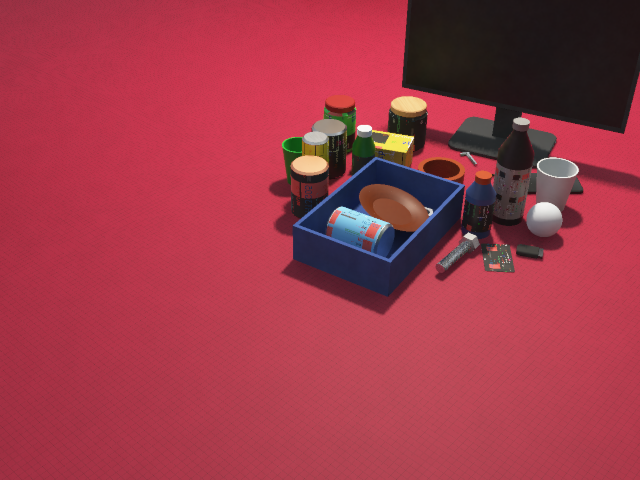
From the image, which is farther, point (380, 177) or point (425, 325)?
point (380, 177)

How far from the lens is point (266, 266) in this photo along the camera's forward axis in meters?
1.475

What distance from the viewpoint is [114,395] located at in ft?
3.974

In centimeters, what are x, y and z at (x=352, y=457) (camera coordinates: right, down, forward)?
(4.5, 30.1, 112.0)

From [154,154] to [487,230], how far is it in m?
0.759

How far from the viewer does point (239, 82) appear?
212.6cm

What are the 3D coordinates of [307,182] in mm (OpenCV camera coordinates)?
(-24, -110, 1543)

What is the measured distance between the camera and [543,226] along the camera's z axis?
1518 mm

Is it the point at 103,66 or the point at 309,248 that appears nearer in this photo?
the point at 309,248

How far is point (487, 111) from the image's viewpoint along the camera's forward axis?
1998 mm

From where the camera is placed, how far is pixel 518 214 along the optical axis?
1577 mm

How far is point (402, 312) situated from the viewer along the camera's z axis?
4.503 ft

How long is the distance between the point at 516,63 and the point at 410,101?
24.1cm

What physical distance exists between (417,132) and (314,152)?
31.3 cm

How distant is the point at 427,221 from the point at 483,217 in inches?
5.02

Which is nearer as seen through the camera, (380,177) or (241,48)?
(380,177)

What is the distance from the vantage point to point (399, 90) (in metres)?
2.093
